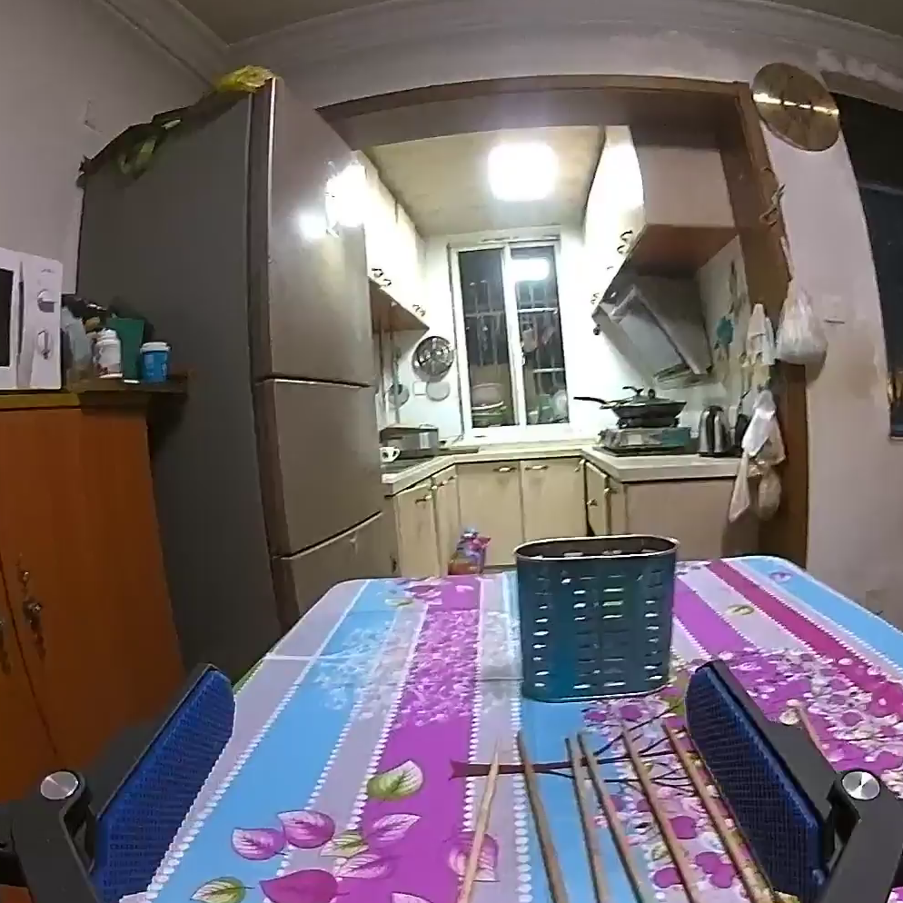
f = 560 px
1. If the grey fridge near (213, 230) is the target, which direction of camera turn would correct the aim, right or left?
Left
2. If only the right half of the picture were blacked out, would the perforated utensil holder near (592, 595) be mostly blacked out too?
Yes
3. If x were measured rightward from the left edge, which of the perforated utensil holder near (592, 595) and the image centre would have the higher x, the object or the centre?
The object
